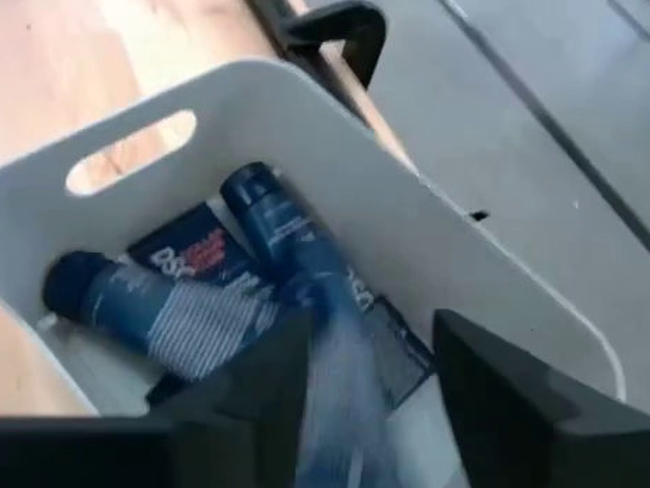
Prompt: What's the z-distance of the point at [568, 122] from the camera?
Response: 1.58 m

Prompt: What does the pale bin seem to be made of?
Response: Plastic

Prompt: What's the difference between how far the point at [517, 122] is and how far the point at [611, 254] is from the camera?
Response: 0.21 m

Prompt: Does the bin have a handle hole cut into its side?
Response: Yes, it does.

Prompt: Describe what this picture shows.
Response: Dark gripper fingers reach into a pale plastic bin holding several blue tubes and dark packages, with a light wooden surface beside it.

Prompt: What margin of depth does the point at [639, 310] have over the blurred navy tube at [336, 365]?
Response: 1.05 m

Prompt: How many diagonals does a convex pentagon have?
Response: Five diagonals

